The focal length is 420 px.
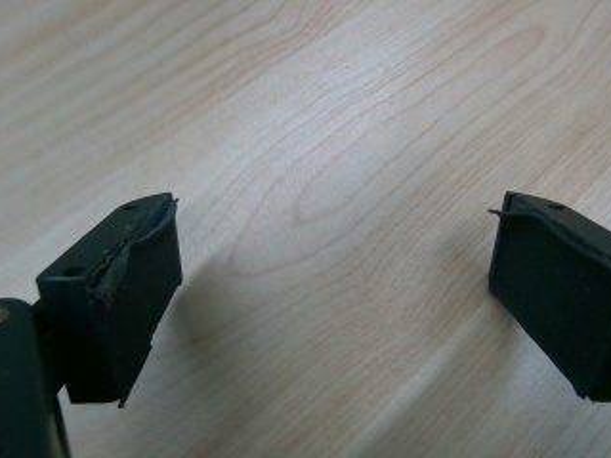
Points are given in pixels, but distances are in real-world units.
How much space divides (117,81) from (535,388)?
0.508 feet

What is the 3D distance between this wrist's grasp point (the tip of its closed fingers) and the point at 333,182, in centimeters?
1.8

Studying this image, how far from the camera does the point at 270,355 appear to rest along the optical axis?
0.109m

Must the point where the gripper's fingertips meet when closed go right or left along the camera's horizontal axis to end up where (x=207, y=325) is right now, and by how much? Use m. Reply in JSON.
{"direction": "left", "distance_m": 0.032}

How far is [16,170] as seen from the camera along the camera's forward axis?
0.422ft

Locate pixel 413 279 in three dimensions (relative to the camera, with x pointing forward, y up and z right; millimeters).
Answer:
(114, -14, 30)

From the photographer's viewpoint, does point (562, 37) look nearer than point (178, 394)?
No

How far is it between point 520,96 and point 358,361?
0.324ft

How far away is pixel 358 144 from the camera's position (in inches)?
5.08

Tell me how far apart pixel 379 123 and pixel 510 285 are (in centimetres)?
6.5

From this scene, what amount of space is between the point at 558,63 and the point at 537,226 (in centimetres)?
8.5

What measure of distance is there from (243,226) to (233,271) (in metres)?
0.014

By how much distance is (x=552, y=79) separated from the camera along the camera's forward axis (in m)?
0.134

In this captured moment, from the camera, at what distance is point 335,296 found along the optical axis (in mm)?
113

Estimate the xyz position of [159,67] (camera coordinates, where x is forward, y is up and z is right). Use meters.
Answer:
(0.140, 0.055, -0.049)

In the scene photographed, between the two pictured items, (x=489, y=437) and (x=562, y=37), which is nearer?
(x=489, y=437)

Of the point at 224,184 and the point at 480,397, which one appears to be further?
the point at 224,184

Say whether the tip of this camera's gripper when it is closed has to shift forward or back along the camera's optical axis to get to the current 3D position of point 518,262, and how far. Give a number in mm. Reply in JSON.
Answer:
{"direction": "back", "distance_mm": 18}

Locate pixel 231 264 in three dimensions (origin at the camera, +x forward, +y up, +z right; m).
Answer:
(0.118, -0.010, -0.021)

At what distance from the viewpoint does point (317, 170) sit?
12.5 centimetres

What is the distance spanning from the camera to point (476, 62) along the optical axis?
13.8 centimetres

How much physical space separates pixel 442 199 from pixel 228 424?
8.5 centimetres

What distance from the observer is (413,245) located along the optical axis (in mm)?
117

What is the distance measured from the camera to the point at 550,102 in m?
0.131

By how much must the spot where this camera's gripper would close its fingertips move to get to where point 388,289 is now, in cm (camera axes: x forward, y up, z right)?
(0.6, -2.1, 1.7)
